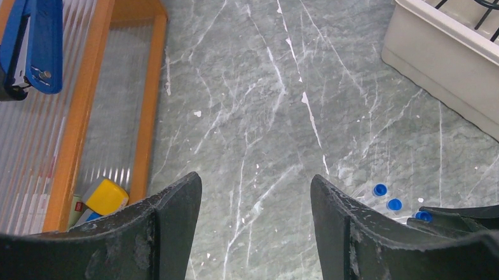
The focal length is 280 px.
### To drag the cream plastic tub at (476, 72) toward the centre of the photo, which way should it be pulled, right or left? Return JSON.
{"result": "left"}

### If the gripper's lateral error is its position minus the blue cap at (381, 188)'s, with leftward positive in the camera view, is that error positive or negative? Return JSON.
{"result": "positive"}

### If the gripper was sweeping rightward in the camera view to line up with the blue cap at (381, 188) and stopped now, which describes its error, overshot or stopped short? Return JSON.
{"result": "stopped short"}

